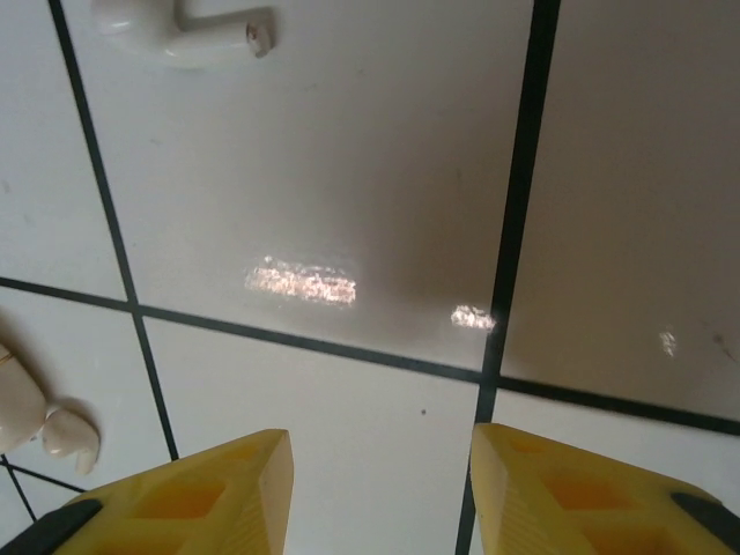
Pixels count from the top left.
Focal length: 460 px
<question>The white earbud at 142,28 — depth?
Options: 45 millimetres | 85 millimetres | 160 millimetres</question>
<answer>85 millimetres</answer>
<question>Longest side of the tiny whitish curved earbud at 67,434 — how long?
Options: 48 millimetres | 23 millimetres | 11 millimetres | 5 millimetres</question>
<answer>23 millimetres</answer>
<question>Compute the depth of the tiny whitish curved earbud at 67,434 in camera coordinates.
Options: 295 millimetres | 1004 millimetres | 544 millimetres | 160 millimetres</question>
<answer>160 millimetres</answer>
